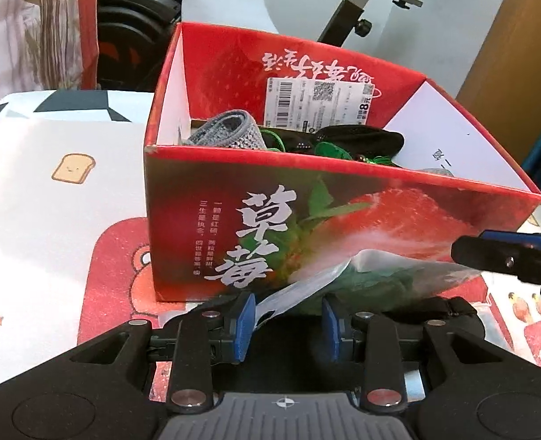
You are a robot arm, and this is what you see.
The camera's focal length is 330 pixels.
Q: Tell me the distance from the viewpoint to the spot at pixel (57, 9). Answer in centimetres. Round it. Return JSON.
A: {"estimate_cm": 42}
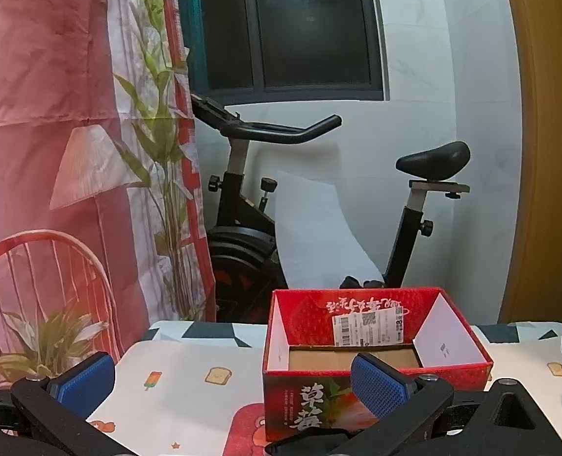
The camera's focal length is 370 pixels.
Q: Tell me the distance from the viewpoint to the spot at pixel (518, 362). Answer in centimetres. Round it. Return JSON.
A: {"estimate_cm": 57}
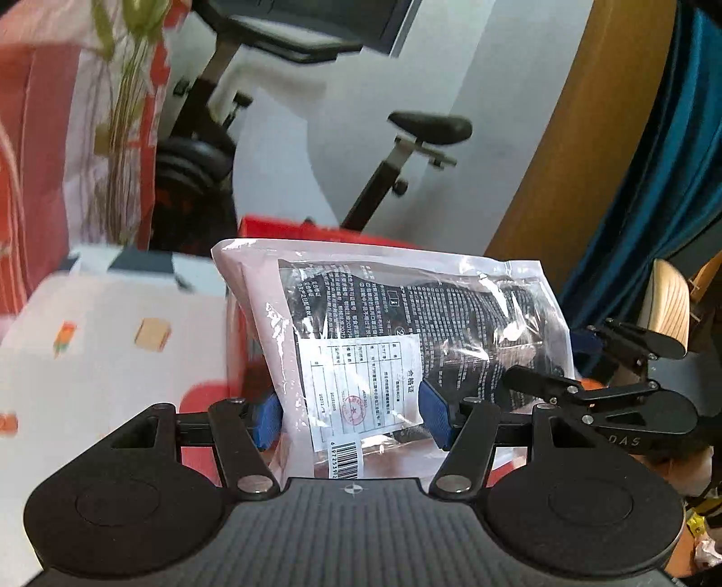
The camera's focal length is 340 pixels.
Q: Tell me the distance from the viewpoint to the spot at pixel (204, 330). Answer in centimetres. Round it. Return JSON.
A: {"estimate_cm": 38}
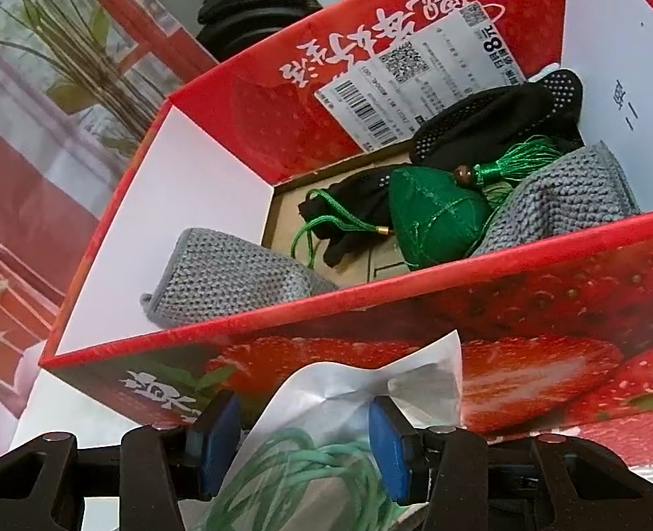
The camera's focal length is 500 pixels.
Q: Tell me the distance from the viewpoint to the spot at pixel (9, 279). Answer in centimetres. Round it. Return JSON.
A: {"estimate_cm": 49}
